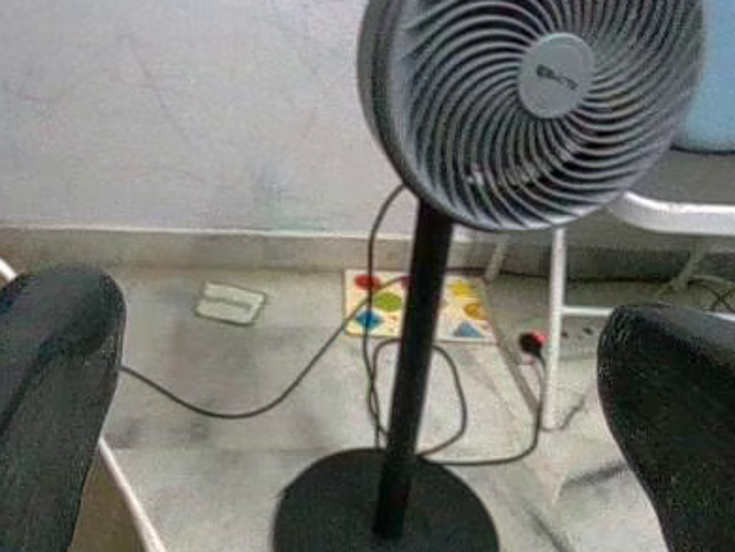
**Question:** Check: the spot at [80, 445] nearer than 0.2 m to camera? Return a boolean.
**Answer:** true

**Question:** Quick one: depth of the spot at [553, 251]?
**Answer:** 1.21 m

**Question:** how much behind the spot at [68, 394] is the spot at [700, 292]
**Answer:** 1.45 m

